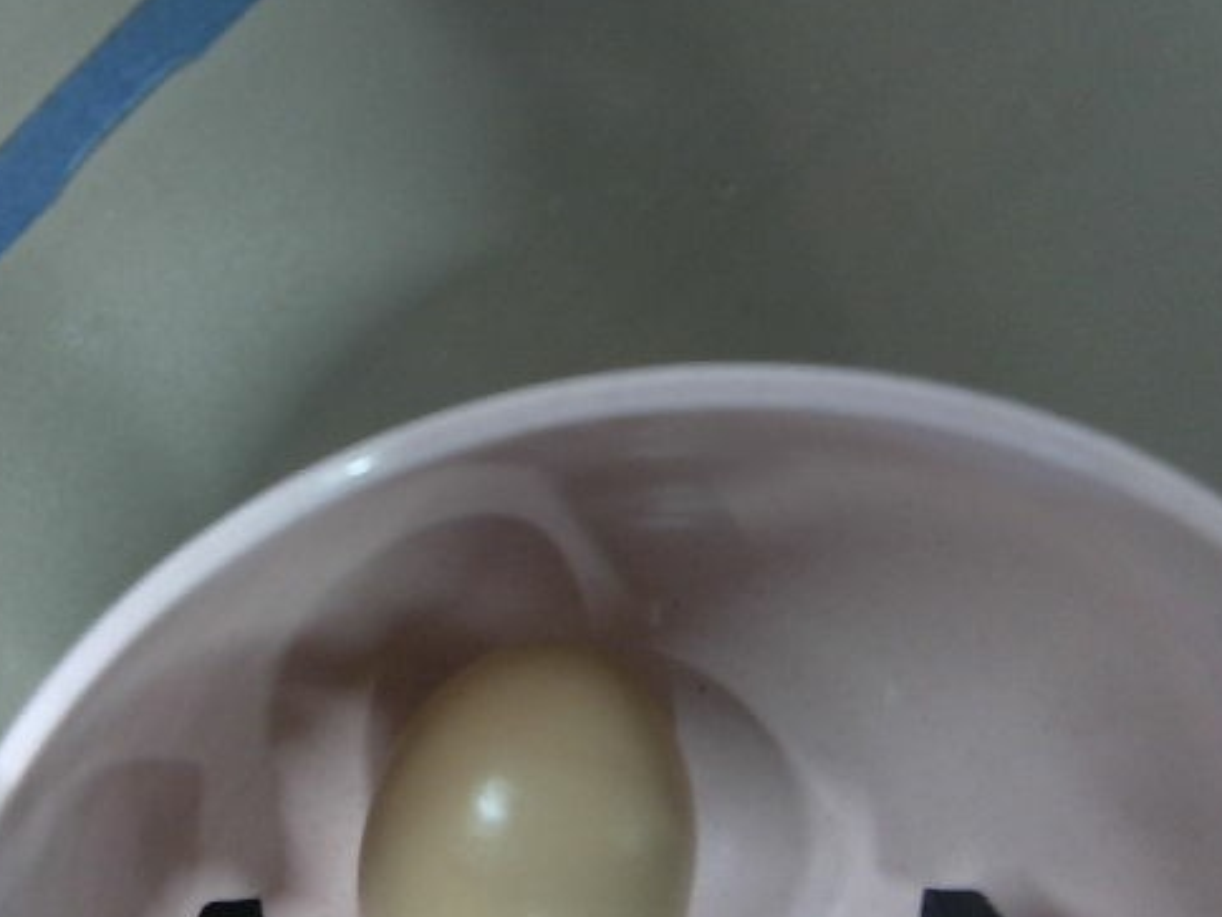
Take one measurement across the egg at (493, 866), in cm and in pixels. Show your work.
Real span ≈ 4.2 cm
Edges: (359, 866), (693, 866)
Span in pixels = 693 - 359 = 334 px
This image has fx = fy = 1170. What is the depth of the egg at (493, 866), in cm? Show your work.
Distance from the camera = focal length * real span / span in pixels = 1170 * 4.2 / 334 = 14.7 cm
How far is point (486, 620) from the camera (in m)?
0.161
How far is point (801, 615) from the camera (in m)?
0.161
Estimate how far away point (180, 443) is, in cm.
16.5
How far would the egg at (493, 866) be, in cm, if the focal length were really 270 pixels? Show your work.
Distance from the camera = focal length * real span / span in pixels = 270 * 4.2 / 334 = 3.4 cm
